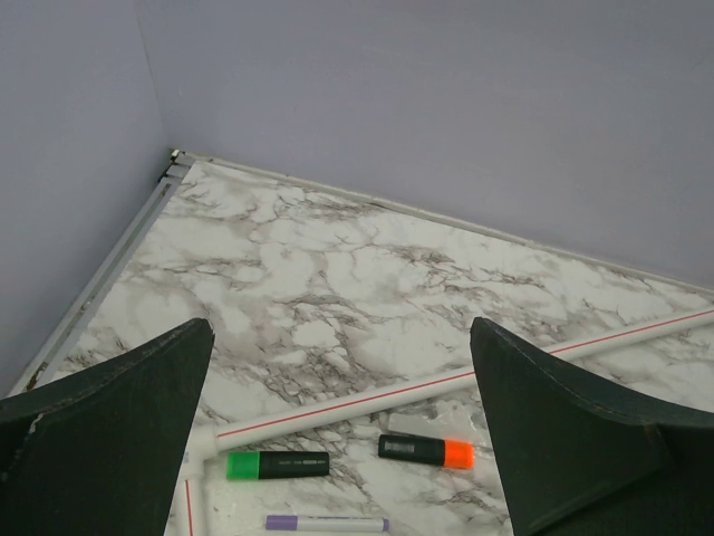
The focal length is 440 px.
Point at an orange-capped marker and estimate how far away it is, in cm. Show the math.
Position in the image: (417, 449)
Endpoints: (379, 444), (473, 457)
Size in the image = √((473 - 379)² + (457 - 444)²) = 95 px
True size ≈ 10.6 cm
Distance = focal length × true size / size in the image = 440 × 10.6 / 95 = 49.1 cm
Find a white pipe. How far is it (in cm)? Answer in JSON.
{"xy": [237, 434], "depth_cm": 44.4}
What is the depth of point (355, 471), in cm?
46.9
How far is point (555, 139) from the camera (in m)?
0.573
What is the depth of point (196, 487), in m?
0.417
